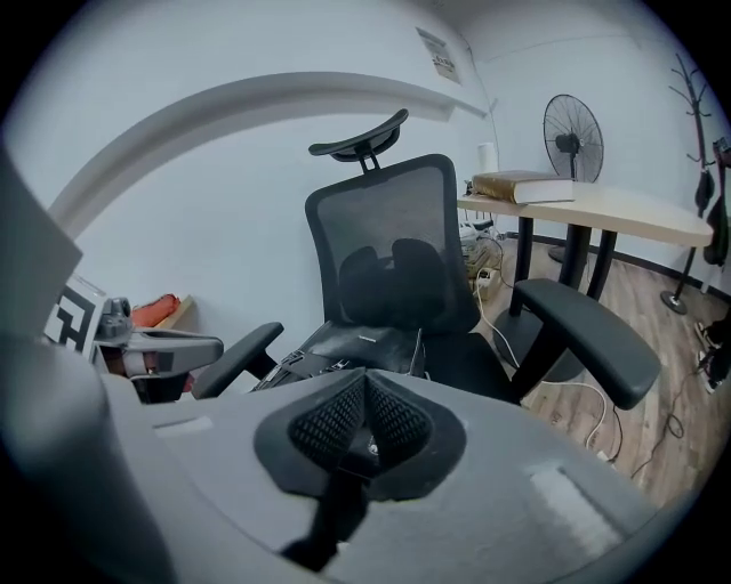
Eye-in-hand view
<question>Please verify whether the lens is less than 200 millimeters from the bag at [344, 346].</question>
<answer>Nope.</answer>
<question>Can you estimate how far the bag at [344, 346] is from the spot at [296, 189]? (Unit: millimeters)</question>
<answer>722 millimeters.</answer>
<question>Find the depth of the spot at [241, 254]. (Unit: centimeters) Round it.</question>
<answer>65 centimeters.</answer>
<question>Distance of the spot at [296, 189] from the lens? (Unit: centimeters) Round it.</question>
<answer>69 centimeters.</answer>
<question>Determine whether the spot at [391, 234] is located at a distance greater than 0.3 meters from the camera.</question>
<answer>Yep.</answer>
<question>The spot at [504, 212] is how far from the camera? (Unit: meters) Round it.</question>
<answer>0.28 meters.</answer>
